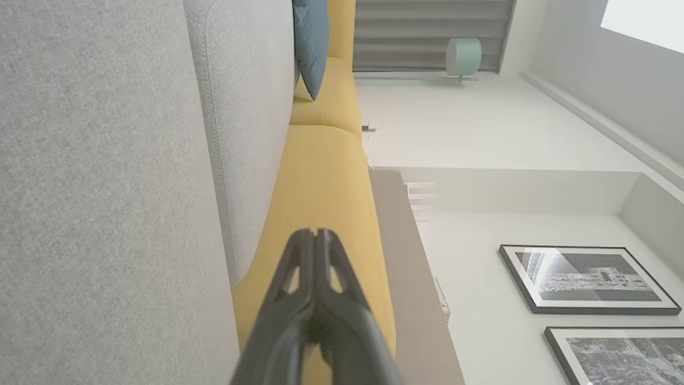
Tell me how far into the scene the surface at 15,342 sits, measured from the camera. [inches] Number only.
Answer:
5.9
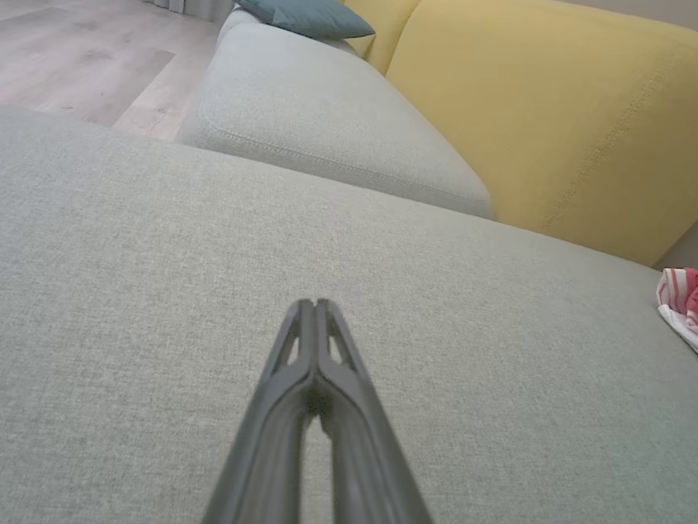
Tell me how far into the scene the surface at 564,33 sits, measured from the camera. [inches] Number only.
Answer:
30.6
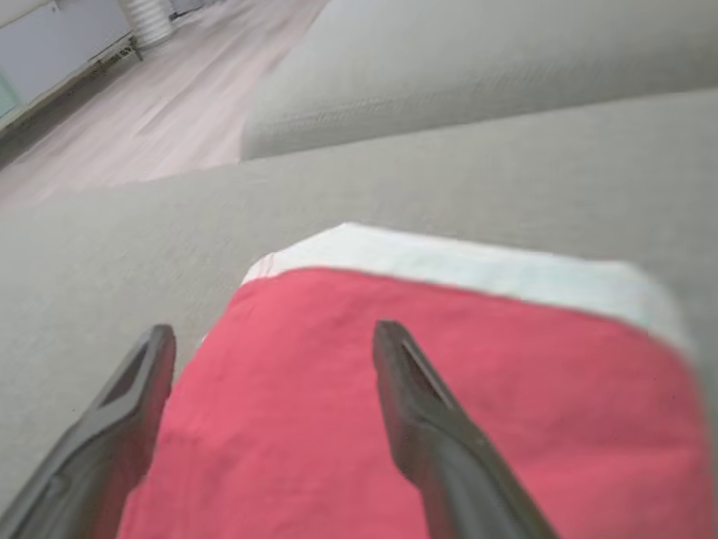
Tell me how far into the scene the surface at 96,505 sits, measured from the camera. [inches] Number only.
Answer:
2.4
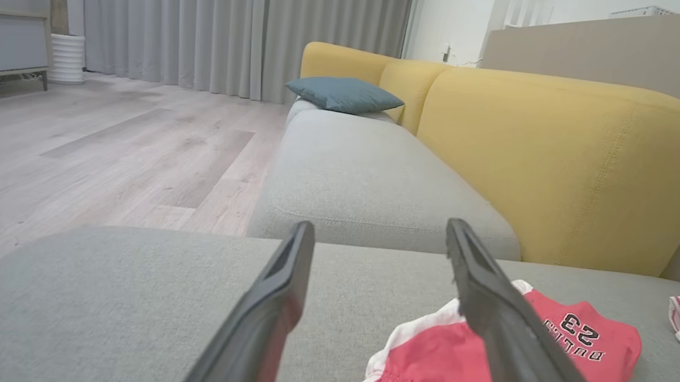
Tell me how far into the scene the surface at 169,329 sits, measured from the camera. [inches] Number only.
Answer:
11.4
